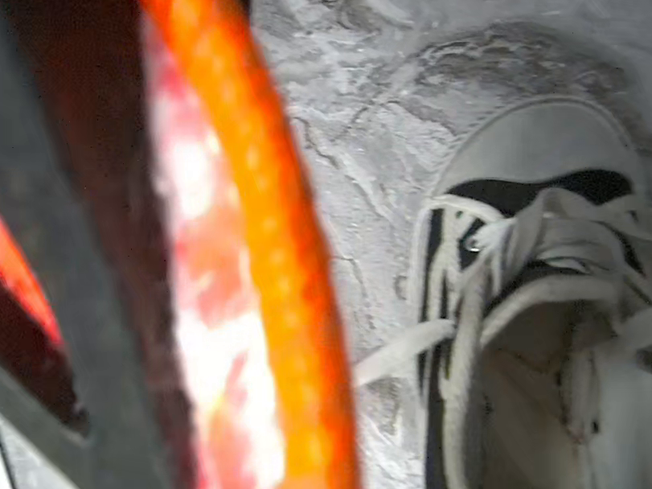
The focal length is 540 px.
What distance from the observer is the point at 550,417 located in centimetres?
23.9

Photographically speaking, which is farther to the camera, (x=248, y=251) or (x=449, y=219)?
(x=449, y=219)

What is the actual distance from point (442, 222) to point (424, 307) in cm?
3.7

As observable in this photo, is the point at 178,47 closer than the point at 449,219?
Yes

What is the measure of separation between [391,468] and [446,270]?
0.301 feet

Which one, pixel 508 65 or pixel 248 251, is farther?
pixel 508 65

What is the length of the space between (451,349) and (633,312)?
0.06 m

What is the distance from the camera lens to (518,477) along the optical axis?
0.23m

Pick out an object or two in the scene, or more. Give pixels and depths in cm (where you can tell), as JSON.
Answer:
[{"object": "insole", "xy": [281, 311]}, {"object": "shoe", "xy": [565, 436], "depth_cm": 23.5}]

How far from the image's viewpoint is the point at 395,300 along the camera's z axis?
0.29m

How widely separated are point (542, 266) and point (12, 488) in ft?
1.00

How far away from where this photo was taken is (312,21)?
1.214 feet

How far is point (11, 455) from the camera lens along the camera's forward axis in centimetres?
29.7

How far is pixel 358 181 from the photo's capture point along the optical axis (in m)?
0.32

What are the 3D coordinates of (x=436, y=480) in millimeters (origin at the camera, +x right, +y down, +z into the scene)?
(38, 80, 201)

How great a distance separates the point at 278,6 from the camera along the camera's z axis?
0.38 metres

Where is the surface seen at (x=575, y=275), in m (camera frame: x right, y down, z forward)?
(0.078, 0.010, 0.194)

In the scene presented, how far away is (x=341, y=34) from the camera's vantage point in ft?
1.19
